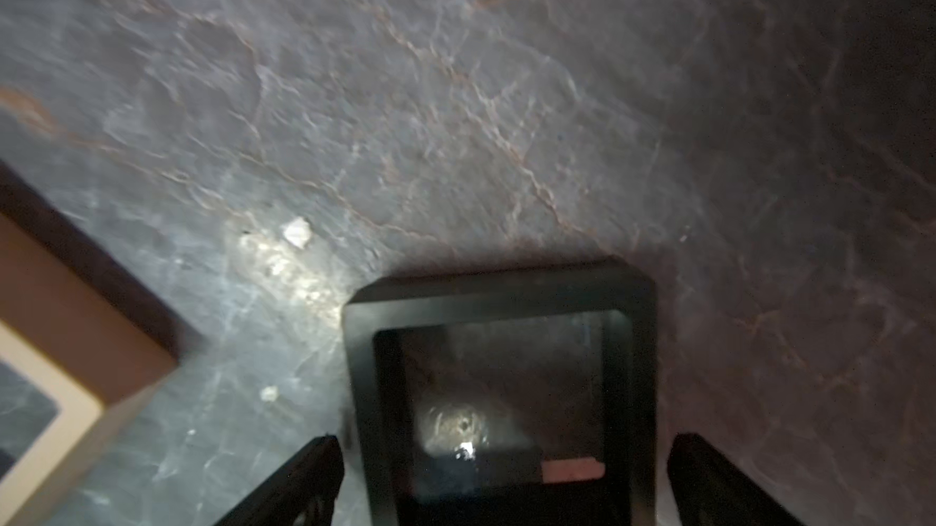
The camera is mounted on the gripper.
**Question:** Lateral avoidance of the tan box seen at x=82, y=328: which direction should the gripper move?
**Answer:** Right

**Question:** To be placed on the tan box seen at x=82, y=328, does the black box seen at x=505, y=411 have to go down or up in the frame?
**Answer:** Up

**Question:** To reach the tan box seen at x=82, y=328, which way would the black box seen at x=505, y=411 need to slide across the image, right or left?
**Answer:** Left

